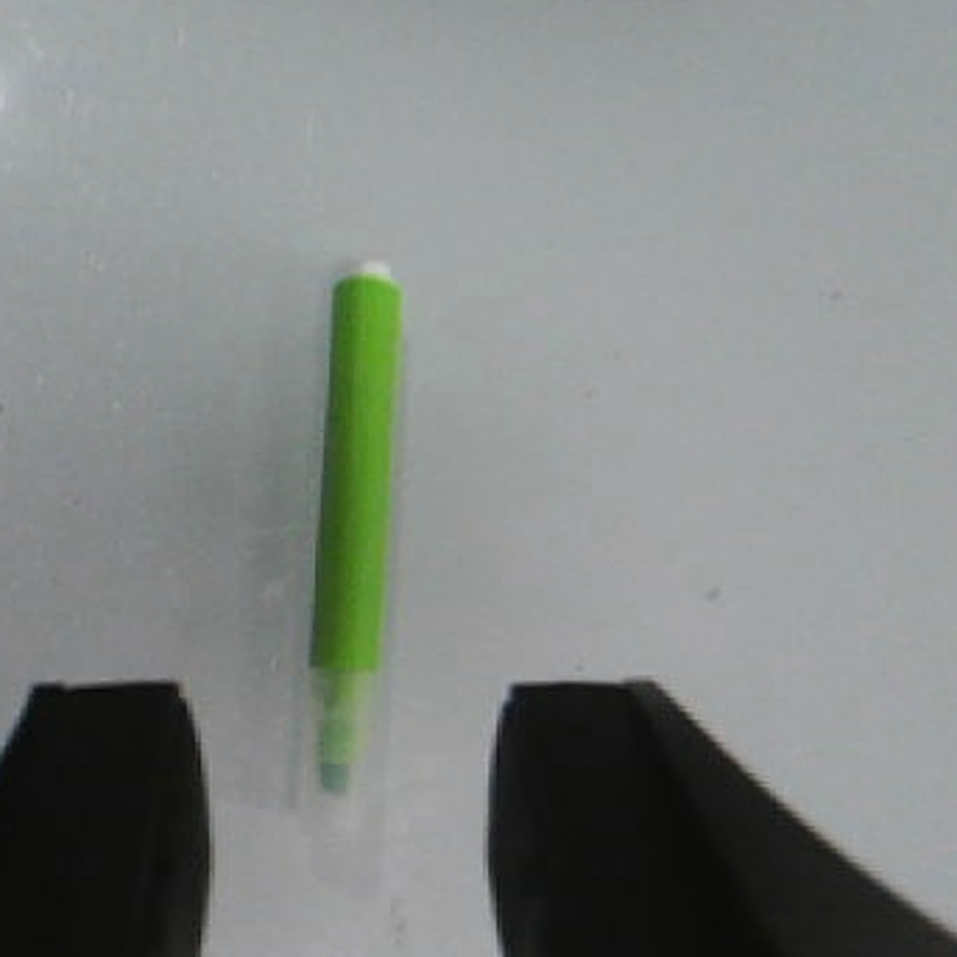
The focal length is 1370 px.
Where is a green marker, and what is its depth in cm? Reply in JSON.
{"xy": [364, 305], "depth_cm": 32.4}
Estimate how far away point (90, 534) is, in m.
0.32
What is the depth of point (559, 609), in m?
0.32
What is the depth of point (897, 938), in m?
0.08
